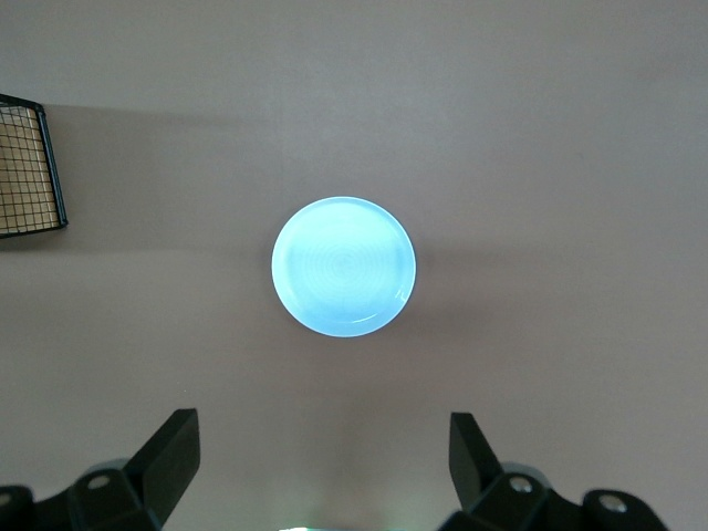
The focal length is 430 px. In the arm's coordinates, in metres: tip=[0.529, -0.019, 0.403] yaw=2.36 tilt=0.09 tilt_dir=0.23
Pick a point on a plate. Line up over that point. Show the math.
Plate: at (343, 266)
Where the gripper would land: (359, 253)
Error right in the picture ≈ -0.023 m
Error up in the picture ≈ -0.017 m
Picture right, in the arm's axes = (cos(yaw), sin(yaw)) = (cos(2.36), sin(2.36)) = (-0.710, 0.704)
Picture up, in the arm's axes = (-sin(yaw), cos(yaw)) = (-0.704, -0.710)
Move = error right * picture right + error up * picture up = -0.023 * (-0.710, 0.704) + (-0.017) * (-0.704, -0.710) = (0.028, -0.004) m
New position = tip + move = (0.529, -0.019) + (0.028, -0.004) = (0.557, -0.023) m
Distance to move = sqrt(0.028^2 + (-0.004)^2) = 0.028 m
Lined up before moving (within 0.02 m)? 0.028 >= 0.02, so no
